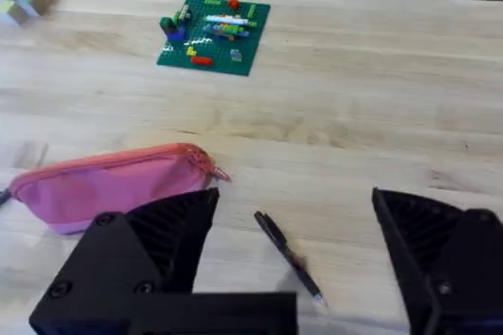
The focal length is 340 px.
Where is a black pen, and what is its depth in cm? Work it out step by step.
Location: (288, 254)
Endpoints: (258, 211), (322, 298)
Size in the image = √((322 - 258)² + (298 - 211)²) = 108 px
Physical size ≈ 13.3 cm
Distance = focal length · physical size / size in the image = 340 · 13.3 / 108 = 41.9 cm
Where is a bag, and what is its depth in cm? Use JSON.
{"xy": [110, 183], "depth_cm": 41.1}
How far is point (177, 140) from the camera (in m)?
0.514
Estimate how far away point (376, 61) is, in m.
0.551
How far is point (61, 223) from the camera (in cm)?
43.9
